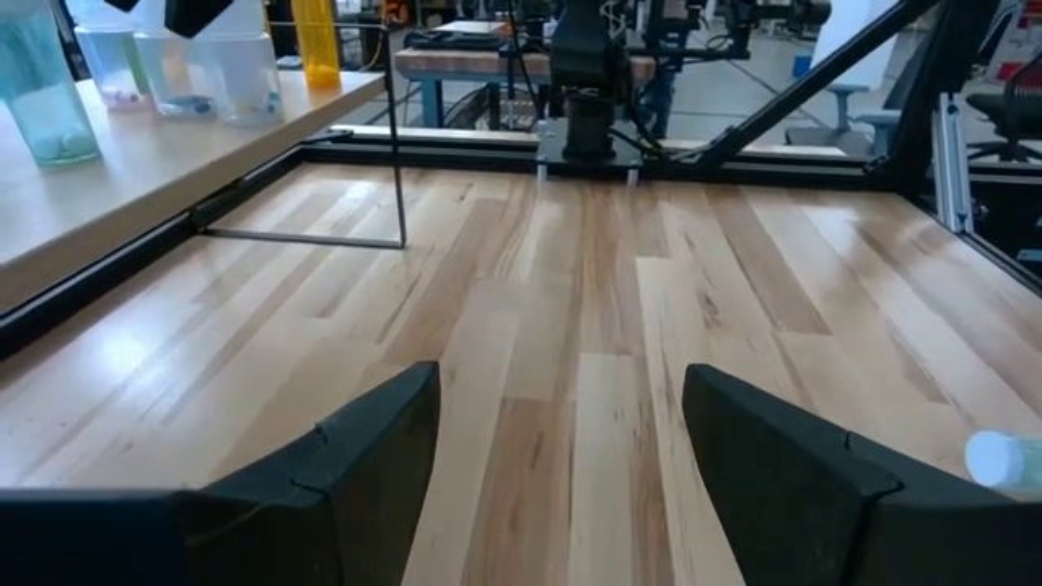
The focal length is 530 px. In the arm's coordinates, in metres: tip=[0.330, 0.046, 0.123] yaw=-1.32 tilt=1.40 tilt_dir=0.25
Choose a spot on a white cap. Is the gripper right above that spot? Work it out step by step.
White cap: pixel (993, 448)
Going straight down, the gripper lands: below the image
Gap right in the image ≈ 0.217 m
Gap up in the image ≈ 0.097 m
Image right, in the arm's axes = (cos(yaw), sin(yaw)) = (cos(-1.32), sin(-1.32)) = (0.248, -0.969)
Image up, in the arm's axes = (-sin(yaw), cos(yaw)) = (0.969, 0.248)
Move = gap right × image right + gap up × image up = 0.217 × (0.248, -0.969) + 0.097 × (0.969, 0.248) = (0.148, -0.186) m
Target = tip + move = (0.330, 0.046) + (0.148, -0.186) = (0.478, -0.140) m
Length of the move = √(0.148² + (-0.186)²) = 0.238 m
Lined up (within 0.02 m)? 0.238 ≥ 0.02, so no
